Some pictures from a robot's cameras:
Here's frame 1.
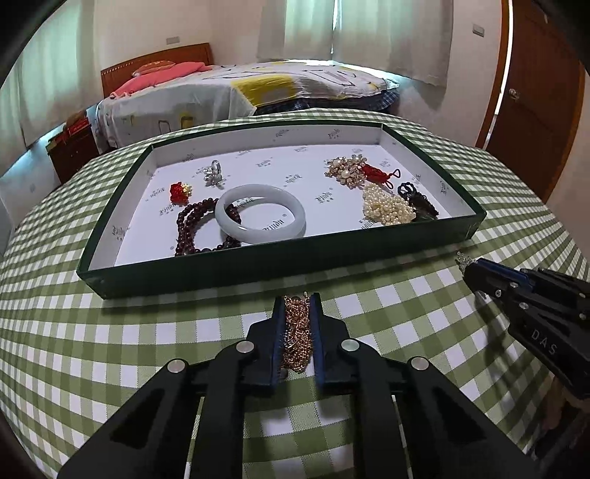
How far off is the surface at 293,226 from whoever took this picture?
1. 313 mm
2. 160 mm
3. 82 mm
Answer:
2
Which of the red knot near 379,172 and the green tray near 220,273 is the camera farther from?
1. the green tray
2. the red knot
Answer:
2
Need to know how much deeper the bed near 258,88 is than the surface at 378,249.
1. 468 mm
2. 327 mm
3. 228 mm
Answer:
2
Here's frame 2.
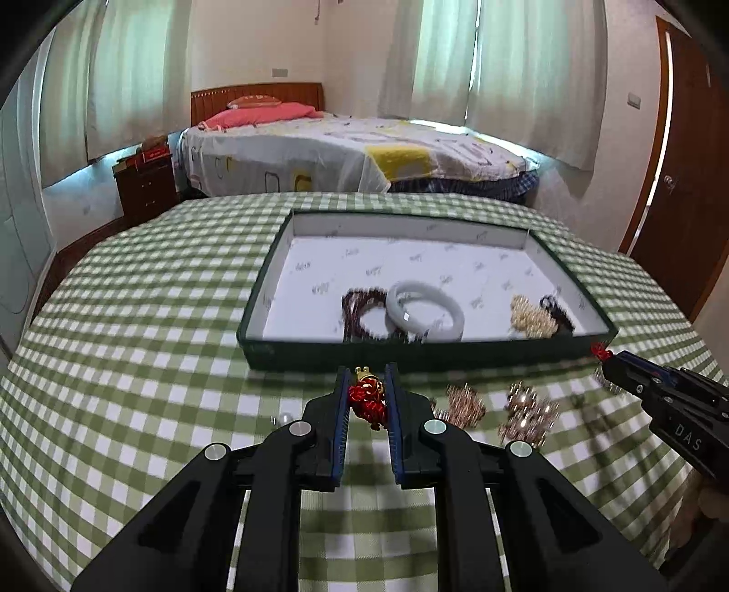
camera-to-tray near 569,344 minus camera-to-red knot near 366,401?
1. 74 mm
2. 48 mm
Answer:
1
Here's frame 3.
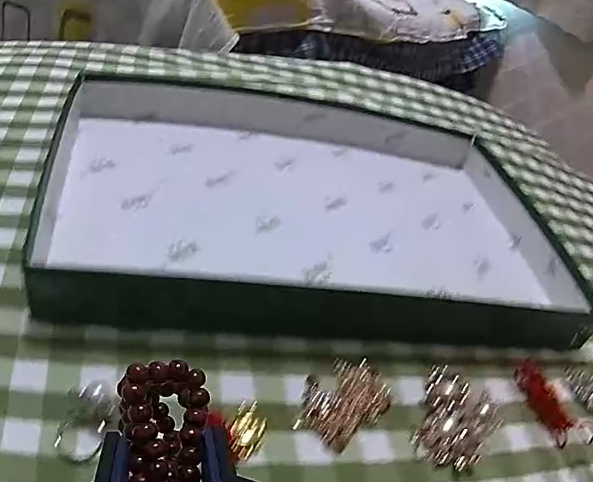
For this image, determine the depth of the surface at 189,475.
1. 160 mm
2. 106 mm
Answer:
2
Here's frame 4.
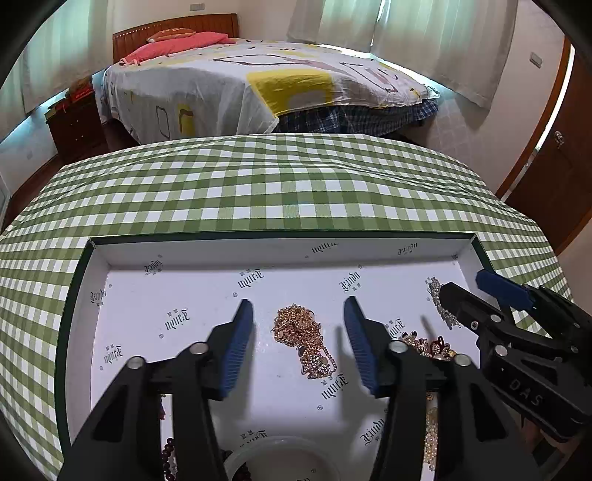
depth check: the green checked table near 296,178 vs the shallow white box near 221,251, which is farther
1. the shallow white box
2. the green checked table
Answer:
2
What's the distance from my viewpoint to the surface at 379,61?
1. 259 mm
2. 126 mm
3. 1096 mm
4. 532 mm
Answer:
3
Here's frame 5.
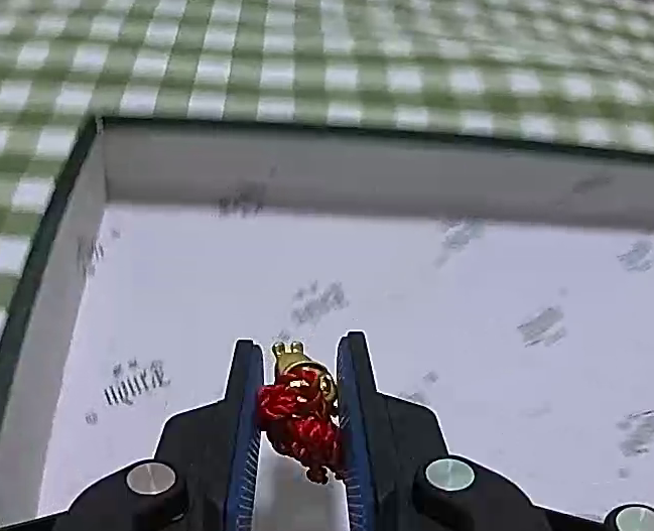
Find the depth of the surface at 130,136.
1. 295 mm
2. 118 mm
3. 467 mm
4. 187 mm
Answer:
4
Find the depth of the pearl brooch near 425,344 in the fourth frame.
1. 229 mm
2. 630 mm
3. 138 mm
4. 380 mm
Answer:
3
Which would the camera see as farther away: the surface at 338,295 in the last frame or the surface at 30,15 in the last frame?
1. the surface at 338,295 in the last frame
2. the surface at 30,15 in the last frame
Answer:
2
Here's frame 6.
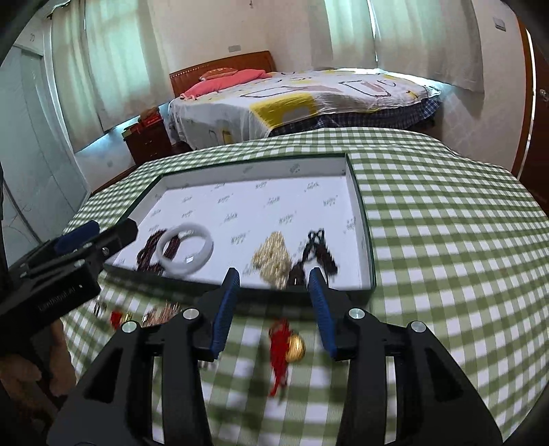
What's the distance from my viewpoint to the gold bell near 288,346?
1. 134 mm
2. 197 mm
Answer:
1
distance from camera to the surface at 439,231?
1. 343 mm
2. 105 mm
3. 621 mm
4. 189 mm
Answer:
4
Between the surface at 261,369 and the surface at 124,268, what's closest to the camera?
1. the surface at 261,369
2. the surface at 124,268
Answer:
1
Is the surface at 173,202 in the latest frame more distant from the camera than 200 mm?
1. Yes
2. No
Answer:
1
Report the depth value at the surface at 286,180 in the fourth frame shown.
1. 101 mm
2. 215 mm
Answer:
2
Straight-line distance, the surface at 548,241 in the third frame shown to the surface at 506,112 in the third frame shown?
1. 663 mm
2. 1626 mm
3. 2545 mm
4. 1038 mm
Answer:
2
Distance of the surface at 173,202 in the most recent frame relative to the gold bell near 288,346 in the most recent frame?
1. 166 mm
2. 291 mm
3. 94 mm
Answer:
2
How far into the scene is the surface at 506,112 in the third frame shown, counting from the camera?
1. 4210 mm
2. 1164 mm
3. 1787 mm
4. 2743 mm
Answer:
3
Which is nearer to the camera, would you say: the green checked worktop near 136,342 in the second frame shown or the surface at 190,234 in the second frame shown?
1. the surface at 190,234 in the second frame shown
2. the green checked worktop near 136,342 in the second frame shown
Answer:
2
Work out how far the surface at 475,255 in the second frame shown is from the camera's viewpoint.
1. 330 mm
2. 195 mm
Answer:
1
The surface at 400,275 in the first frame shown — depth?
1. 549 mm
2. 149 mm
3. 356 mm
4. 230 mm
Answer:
2
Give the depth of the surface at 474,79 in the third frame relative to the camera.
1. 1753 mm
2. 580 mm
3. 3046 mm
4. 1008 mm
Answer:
1
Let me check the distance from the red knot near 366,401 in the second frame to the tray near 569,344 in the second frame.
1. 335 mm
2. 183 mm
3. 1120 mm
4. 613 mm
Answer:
2
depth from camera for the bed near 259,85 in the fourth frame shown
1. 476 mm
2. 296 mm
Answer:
2
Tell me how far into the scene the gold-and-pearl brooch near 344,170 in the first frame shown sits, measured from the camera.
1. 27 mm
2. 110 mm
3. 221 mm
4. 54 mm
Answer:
3
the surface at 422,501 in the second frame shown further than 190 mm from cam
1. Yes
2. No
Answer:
2
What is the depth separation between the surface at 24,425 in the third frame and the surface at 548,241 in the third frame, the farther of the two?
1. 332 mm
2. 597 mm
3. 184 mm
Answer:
3
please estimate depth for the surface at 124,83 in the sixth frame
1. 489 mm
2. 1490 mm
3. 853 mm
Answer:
2
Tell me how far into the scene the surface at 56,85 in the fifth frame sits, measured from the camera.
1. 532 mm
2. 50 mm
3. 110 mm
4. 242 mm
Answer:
4
